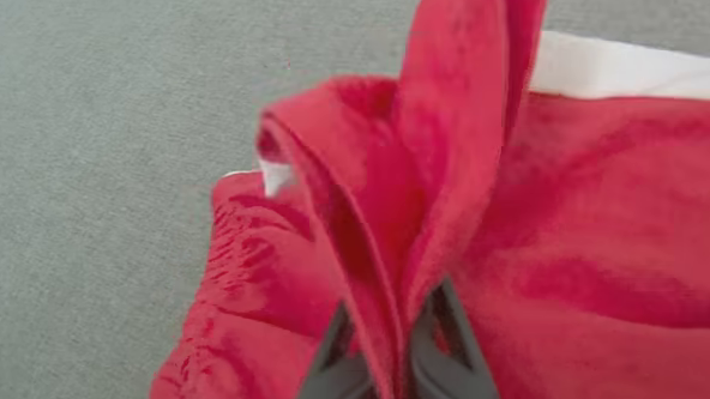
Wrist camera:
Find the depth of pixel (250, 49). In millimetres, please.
293 mm
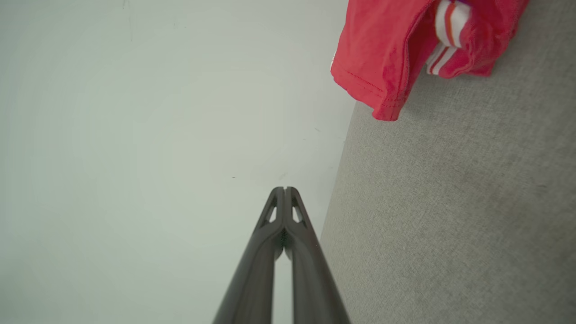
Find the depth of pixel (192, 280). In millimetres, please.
634 mm
